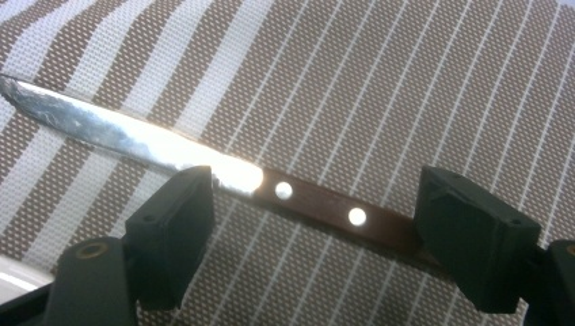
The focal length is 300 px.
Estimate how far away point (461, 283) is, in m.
0.073
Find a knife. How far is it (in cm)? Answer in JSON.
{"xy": [374, 226], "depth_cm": 10.8}
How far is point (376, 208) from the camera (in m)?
0.109
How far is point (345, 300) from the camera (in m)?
0.108
